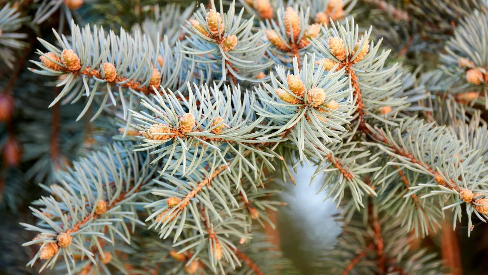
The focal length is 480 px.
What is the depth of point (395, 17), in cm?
32.3
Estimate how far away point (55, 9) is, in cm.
29.1
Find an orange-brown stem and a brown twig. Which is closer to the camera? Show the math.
Orange-brown stem: pixel (116, 80), depth ≈ 20.9 cm
Brown twig: pixel (55, 127), depth ≈ 33.8 cm
Comparison: 20.9 < 33.8
Closer: orange-brown stem
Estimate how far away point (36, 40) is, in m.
0.31
